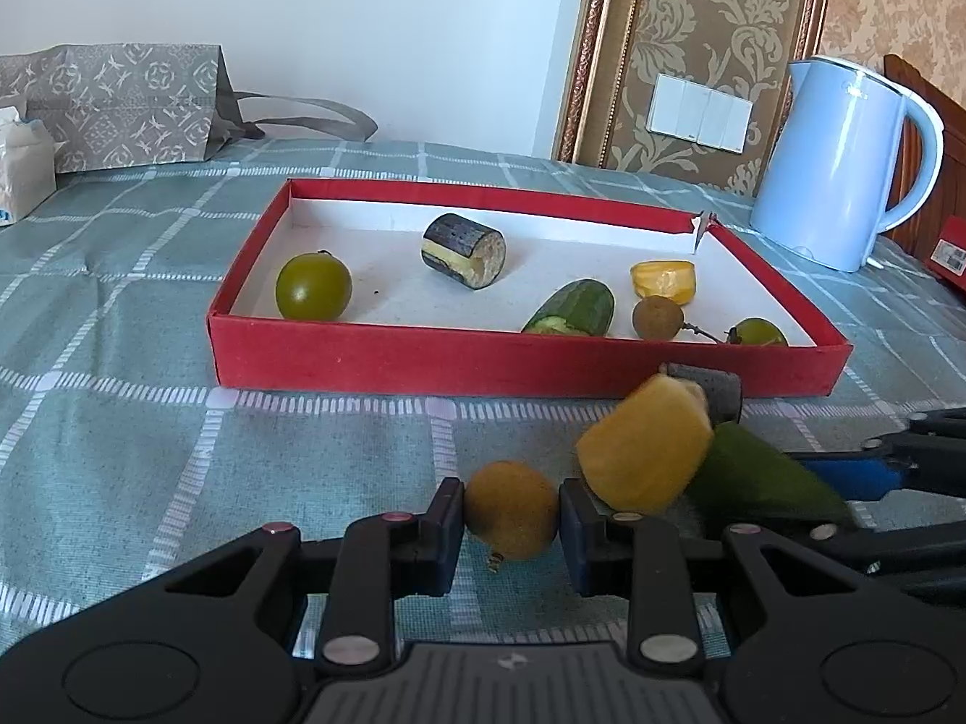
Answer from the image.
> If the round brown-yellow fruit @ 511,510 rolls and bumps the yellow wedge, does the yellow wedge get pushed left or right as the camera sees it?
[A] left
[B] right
[B]
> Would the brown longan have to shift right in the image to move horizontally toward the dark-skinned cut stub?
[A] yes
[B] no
[B]
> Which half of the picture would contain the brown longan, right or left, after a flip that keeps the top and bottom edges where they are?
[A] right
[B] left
[B]
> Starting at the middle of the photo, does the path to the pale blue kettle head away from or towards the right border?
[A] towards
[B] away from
[A]
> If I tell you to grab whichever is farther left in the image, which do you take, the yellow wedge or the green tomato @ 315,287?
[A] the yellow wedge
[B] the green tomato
[B]
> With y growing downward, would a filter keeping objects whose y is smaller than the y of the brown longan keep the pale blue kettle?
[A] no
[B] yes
[B]
